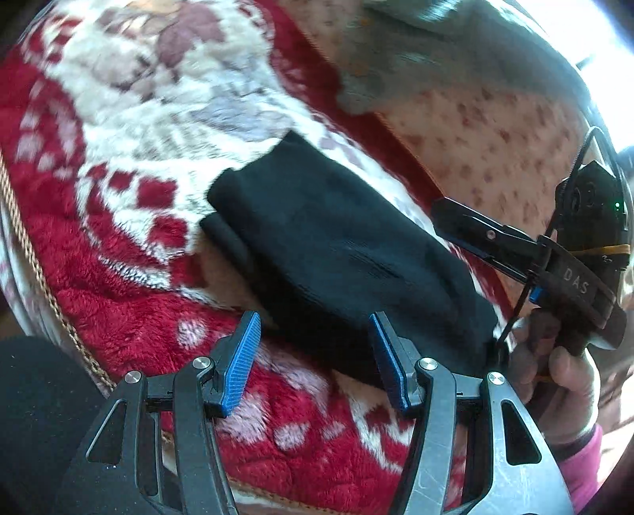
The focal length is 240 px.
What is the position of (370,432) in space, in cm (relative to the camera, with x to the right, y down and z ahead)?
(3.9, 12.0, 13.5)

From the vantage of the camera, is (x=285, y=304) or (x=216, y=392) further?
(x=285, y=304)

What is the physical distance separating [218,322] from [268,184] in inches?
3.41

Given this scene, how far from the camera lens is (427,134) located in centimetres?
37.1

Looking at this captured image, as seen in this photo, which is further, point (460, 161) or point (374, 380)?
point (460, 161)

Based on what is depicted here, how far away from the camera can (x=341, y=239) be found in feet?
0.499

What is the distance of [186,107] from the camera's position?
0.183m

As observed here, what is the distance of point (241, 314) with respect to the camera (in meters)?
0.130

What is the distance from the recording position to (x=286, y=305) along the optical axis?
0.126m

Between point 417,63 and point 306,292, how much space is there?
42.1 cm

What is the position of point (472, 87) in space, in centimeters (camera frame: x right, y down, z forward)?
(31.3, -34.0, 31.4)

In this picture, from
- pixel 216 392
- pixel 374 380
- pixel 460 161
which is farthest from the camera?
pixel 460 161

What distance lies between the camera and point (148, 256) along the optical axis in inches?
4.42

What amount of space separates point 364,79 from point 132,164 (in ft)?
1.241

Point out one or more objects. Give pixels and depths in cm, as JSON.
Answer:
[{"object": "red-and-white floral bed blanket", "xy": [118, 246], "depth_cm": 10.5}]

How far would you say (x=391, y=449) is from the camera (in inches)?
5.27

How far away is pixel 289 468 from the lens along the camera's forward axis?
3.92 inches

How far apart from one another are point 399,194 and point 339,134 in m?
0.124
